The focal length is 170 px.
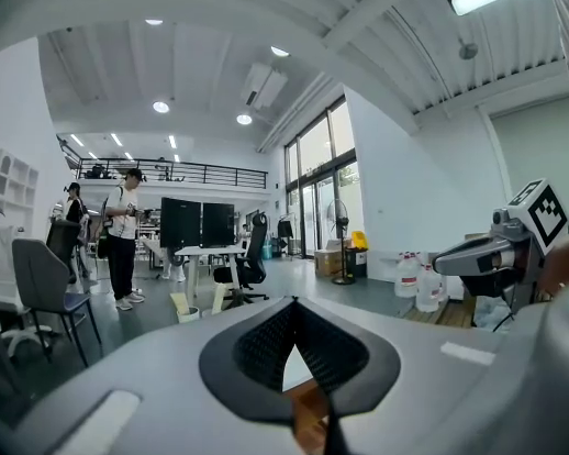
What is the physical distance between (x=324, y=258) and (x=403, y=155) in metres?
2.307

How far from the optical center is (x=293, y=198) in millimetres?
5586

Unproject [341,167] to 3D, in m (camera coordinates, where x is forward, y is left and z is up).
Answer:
(3.766, -1.386, 1.471)

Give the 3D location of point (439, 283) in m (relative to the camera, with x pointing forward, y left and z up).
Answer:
(1.324, -1.656, -0.627)

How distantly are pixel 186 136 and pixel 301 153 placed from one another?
175.17 inches

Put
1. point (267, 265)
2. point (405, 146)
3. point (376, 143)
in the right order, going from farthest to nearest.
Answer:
1. point (267, 265)
2. point (376, 143)
3. point (405, 146)

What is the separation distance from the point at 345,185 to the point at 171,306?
3958mm

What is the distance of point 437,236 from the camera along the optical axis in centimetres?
178.4

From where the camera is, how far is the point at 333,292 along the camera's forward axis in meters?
2.196

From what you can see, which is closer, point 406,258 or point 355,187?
point 406,258

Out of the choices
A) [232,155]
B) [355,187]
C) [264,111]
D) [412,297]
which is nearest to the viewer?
[412,297]

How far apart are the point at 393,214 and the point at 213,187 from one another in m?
5.430

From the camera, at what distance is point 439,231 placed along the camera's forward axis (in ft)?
5.762

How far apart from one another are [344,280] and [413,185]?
1872 millimetres

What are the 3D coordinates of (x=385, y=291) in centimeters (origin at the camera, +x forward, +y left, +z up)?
(198.4, -136.8, -90.4)

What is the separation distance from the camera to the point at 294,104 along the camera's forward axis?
409.0cm

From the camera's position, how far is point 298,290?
2.396m

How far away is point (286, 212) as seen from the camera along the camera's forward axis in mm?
5809

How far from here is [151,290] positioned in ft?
6.955

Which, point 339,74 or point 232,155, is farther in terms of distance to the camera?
point 232,155

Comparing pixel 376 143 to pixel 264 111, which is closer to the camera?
pixel 376 143

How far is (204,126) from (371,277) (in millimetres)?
7052

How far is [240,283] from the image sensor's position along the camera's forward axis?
1.668 m
